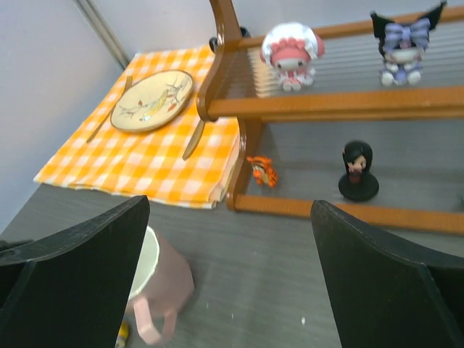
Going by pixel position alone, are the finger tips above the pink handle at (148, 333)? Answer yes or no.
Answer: Yes.
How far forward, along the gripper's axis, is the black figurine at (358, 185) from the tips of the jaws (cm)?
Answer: Something like 13.0 centimeters.
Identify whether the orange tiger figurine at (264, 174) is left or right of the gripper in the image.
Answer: Right for the orange tiger figurine at (264, 174).
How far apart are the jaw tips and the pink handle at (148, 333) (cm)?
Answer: 17.1 centimeters from the fingertips.
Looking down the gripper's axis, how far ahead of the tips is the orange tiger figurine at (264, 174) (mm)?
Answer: 155 millimeters from the fingertips.
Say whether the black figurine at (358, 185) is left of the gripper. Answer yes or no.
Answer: no
